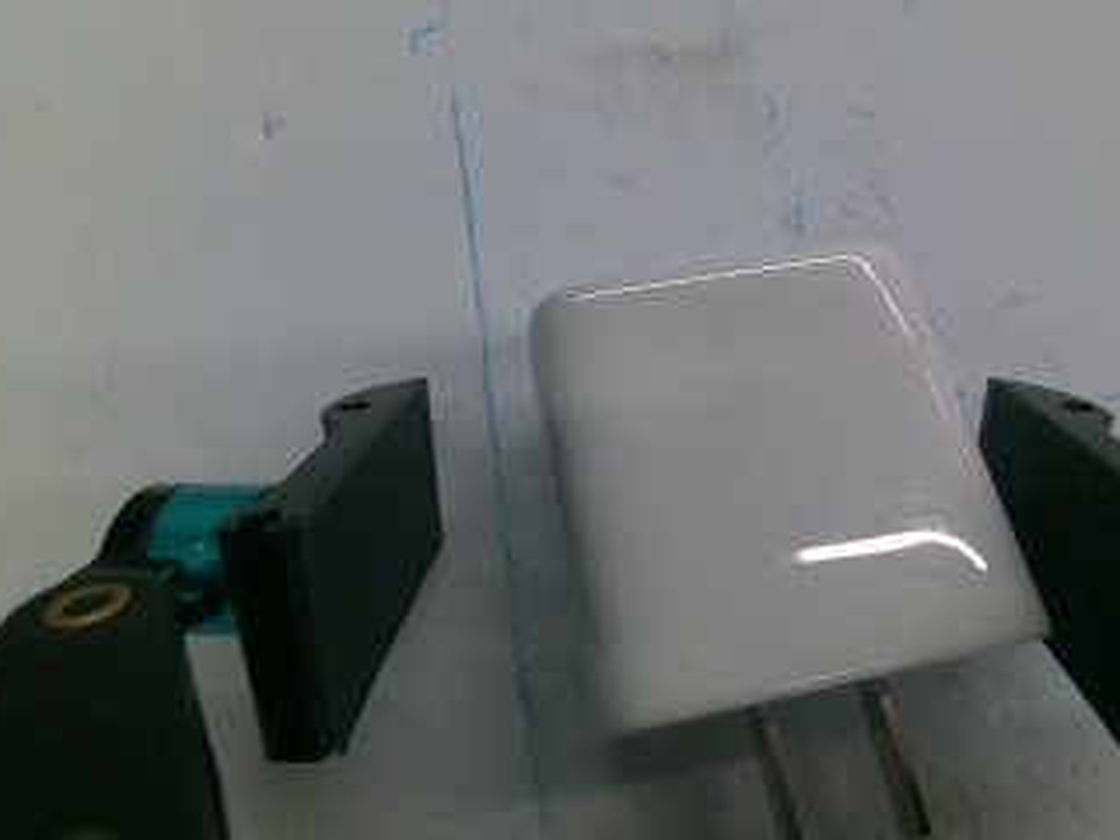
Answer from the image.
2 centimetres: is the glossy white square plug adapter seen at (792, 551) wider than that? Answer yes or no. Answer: yes
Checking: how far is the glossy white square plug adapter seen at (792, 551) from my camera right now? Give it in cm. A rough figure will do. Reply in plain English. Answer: Close to 8 centimetres.
